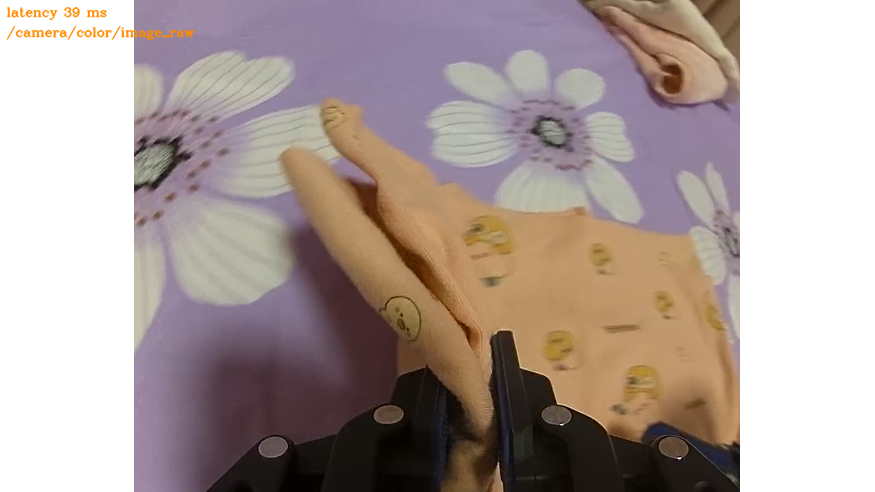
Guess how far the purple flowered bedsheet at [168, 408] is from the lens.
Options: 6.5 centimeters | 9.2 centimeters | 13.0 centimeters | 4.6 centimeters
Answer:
13.0 centimeters
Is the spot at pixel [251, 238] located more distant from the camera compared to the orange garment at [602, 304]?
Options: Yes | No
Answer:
No
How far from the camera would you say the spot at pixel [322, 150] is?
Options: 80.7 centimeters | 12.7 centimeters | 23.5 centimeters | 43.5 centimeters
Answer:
23.5 centimeters
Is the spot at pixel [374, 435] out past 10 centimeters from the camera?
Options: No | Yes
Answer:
No
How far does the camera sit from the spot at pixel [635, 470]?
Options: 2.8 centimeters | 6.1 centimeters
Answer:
6.1 centimeters
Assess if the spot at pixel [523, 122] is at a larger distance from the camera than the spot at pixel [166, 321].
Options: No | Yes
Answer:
Yes
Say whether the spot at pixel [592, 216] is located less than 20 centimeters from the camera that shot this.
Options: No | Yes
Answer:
No
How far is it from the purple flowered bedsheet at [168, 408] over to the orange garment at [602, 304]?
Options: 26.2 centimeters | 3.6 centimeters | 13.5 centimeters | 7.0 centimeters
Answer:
26.2 centimeters
